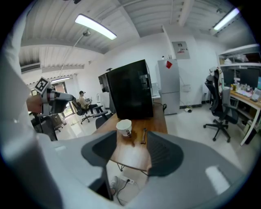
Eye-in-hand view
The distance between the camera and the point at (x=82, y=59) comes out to 217.3cm.
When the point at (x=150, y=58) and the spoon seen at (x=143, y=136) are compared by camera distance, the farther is the point at (x=150, y=58).
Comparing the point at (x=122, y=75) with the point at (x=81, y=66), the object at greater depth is the point at (x=81, y=66).
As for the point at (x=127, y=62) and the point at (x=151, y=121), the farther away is the point at (x=127, y=62).
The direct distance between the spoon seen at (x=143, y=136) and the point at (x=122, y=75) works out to 46.6cm.
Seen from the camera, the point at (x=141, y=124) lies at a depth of 48.2cm.
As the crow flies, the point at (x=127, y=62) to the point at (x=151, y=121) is 225.8cm.
